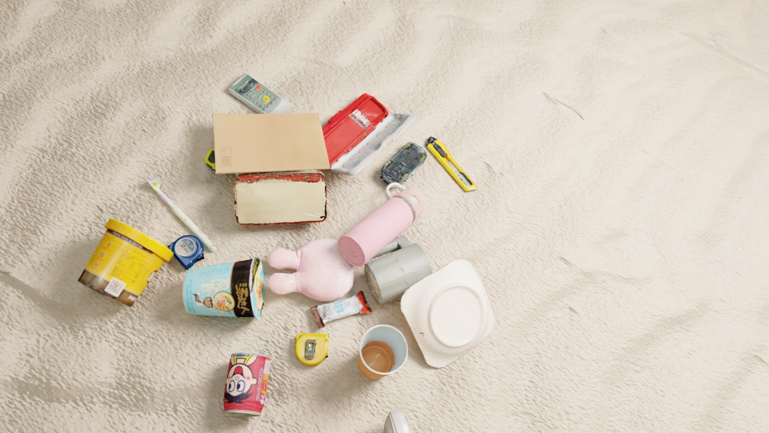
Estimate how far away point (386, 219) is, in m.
0.997
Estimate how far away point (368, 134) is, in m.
1.095
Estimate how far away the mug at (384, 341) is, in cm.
92.0
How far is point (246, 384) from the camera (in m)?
0.865
